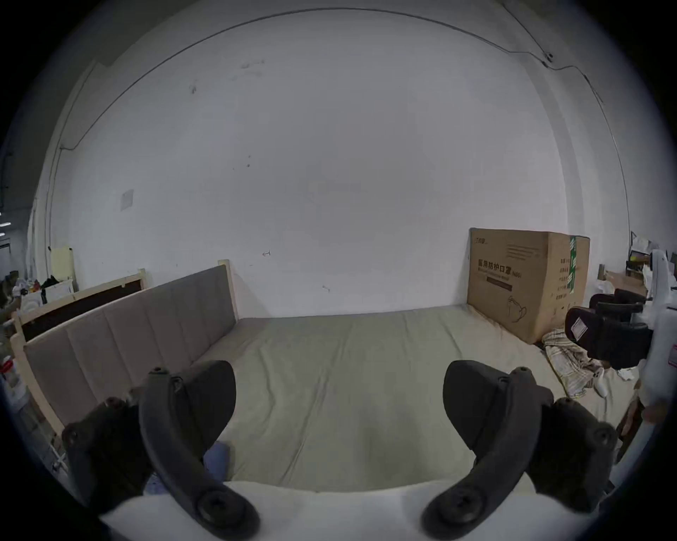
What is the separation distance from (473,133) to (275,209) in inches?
54.23

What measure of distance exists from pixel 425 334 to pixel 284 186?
3.497ft

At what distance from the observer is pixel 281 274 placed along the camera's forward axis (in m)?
1.132

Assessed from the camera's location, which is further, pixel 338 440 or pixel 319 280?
pixel 319 280

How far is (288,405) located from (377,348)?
1.399 feet

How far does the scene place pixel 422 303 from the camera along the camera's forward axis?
1.164 m

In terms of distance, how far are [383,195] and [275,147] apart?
69.1 centimetres

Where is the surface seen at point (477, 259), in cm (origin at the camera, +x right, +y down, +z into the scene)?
(85.4, -7.2, 104.5)

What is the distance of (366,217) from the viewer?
3.516 ft

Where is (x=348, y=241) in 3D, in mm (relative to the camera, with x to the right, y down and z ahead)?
(54, -163, 1098)

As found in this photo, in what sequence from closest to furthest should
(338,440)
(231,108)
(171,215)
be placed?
1. (338,440)
2. (231,108)
3. (171,215)

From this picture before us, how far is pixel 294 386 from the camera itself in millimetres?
575

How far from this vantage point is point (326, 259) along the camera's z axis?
43.93 inches

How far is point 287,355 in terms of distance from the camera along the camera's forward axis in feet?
2.481

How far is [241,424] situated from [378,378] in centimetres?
44.6

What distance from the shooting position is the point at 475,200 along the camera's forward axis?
1030 millimetres

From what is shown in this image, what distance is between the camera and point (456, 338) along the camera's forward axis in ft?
2.519

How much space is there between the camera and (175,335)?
59.0 cm

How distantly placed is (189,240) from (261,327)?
0.775 metres

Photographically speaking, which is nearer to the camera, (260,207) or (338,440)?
(338,440)

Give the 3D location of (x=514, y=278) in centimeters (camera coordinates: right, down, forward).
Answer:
(84.9, 3.4, 72.3)

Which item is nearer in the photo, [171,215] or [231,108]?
[231,108]

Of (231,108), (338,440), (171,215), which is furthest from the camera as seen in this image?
(171,215)
